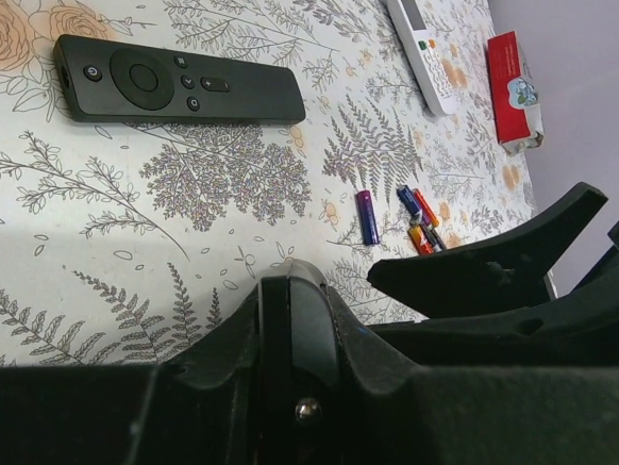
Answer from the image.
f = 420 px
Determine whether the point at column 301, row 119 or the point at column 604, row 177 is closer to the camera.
the point at column 301, row 119
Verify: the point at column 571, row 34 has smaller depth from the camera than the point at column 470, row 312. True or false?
false
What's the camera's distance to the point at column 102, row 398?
0.03 metres
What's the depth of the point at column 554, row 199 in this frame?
0.71 metres
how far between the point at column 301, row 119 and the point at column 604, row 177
0.60 metres
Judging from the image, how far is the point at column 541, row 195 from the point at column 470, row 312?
0.59 metres
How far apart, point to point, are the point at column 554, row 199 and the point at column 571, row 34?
0.27 metres
